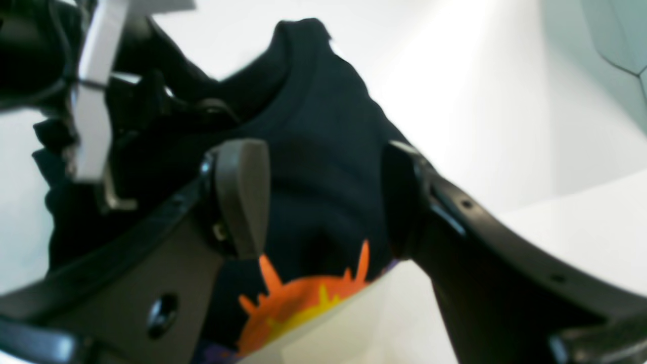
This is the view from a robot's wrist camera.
Input: does the spot at pixel (361,286) sit closer to the lens than the spot at pixel (533,72) does
Answer yes or no.
Output: yes
Input: How far is it from the spot at pixel (419,55) over to the spot at pixel (361,286)? Tell me briefly.
Output: ~23.7 cm
Input: If I'm looking through this camera, how far away is the spot at pixel (449,53)? Tell me briefly.
Output: The camera is 29.3 cm from the spot at pixel (449,53).
Input: the depth at the spot at pixel (589,135)? Tell me briefly.
Output: Close to 26.8 cm.
